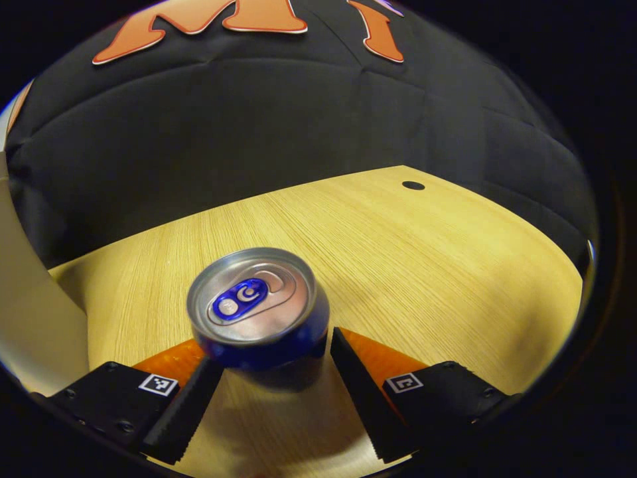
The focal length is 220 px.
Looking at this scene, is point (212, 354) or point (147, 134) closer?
point (212, 354)

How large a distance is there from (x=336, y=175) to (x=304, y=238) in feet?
0.803

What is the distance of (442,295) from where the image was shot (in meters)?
0.187

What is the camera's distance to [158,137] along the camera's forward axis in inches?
8.70

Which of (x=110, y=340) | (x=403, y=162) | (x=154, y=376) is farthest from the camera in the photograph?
(x=403, y=162)

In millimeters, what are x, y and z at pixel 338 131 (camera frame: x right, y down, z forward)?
(49, -241, 373)

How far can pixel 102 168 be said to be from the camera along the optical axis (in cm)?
18.4

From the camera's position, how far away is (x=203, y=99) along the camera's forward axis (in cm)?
22.1

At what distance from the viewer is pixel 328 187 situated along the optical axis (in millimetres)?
409

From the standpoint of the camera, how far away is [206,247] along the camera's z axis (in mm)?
273

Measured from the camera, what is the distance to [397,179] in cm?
44.0

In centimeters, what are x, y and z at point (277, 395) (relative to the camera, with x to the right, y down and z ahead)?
(-2.2, 13.1, 11.4)

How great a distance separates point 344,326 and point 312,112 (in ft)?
1.232

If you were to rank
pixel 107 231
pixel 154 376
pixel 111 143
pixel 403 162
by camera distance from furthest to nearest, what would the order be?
pixel 403 162
pixel 107 231
pixel 111 143
pixel 154 376

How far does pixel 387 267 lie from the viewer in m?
0.225

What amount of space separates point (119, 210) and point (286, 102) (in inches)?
14.56

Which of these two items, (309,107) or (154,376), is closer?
(154,376)

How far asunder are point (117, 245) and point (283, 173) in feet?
1.236

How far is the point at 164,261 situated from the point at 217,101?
0.296m

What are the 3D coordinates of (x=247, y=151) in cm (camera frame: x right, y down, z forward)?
(-11.4, -17.2, 32.2)

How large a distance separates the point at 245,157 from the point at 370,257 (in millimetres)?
273

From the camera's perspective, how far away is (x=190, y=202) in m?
0.329

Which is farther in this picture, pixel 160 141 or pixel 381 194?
pixel 381 194
